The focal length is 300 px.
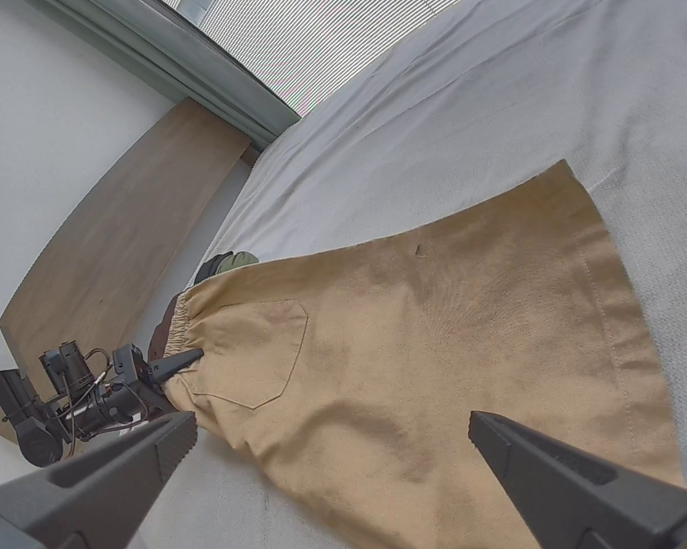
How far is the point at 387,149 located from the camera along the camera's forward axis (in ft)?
1.393

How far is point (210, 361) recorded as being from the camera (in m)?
0.331

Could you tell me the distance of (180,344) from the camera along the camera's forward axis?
36.1cm

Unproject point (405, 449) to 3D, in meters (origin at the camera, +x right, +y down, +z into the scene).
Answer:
(0.038, 0.105, 0.162)

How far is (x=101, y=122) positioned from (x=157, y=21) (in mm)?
482

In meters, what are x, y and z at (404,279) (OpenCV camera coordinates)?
(0.050, 0.004, 0.241)

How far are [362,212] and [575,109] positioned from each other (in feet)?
0.868

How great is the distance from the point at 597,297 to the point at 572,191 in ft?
0.205

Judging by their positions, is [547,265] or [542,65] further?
[542,65]

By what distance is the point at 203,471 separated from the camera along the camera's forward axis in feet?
1.060

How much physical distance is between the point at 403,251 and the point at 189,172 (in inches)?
45.40

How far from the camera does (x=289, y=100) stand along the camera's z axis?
1242 millimetres

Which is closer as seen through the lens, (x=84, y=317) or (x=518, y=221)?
(x=518, y=221)

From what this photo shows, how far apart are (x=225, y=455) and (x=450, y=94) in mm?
572

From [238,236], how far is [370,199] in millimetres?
483

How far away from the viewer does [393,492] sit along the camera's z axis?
14.7cm

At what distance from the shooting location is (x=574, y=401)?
120 mm

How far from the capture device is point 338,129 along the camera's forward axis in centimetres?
66.7

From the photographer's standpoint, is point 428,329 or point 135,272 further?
point 135,272

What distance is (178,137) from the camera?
3.574 ft

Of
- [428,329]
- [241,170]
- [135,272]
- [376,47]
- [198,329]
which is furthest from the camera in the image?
[241,170]

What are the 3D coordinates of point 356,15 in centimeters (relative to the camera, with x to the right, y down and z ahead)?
(5.9, -98.1, 89.6)

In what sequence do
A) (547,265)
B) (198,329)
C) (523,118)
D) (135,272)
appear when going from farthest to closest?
(135,272) → (198,329) → (523,118) → (547,265)
